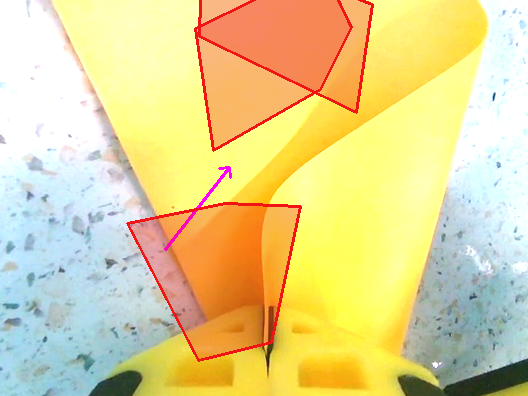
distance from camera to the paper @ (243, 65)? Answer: 8.8 cm
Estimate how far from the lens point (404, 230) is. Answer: 10.5 cm
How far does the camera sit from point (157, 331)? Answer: 8.8 cm
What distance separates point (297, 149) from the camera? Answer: 9.5 cm
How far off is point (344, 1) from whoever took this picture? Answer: 9.7 cm
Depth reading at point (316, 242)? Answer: 9.7 cm
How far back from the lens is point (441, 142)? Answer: 10.8 cm
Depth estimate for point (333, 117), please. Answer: 9.8 cm
